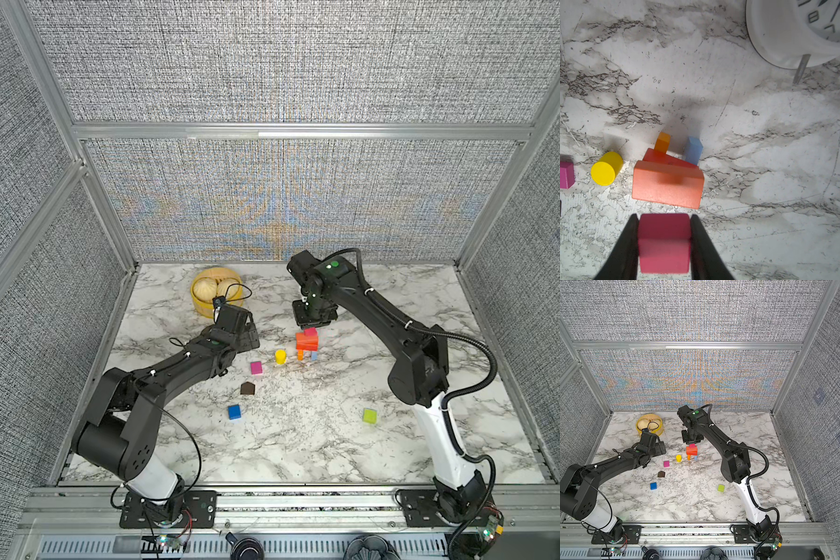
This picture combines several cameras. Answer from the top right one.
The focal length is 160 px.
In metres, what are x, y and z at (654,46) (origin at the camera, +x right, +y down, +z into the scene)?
(-0.052, -0.098, 0.165)

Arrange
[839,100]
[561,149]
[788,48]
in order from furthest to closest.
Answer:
[839,100] > [561,149] > [788,48]

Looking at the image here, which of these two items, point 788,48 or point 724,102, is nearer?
point 788,48

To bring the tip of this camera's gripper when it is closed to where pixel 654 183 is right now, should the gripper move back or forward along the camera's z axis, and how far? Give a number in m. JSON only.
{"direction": "forward", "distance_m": 0.034}

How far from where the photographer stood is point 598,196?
203 mm

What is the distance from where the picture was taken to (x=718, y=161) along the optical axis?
0.214m

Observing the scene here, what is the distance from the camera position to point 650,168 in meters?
0.126

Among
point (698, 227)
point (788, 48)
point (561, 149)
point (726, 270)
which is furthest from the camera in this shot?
point (561, 149)

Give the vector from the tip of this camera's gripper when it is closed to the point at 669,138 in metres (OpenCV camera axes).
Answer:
(-0.015, -0.050, 0.090)

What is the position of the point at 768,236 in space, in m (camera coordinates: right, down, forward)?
(0.093, 0.130, 0.255)

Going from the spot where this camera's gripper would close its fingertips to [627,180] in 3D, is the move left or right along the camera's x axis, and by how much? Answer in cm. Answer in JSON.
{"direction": "left", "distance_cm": 8.0}

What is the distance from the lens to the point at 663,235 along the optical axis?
0.261ft

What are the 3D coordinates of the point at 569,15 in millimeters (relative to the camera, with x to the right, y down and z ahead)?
(-143, -129, 142)

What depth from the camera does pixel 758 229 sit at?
0.821 ft

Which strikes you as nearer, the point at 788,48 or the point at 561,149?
the point at 788,48

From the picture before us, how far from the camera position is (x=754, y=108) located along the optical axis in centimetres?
20.1

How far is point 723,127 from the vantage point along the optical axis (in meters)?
0.202

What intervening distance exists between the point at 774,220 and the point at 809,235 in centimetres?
5.5

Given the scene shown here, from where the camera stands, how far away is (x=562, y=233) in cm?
21.1

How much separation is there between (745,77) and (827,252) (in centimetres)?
26.4

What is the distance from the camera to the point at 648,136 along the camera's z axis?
19.1 cm

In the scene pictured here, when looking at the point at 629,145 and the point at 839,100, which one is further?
the point at 839,100

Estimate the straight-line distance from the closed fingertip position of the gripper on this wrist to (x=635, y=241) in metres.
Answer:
0.022

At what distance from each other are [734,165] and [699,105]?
87 millimetres

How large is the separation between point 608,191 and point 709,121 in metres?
0.166

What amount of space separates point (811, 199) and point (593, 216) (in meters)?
0.306

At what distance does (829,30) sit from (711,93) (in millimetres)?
102
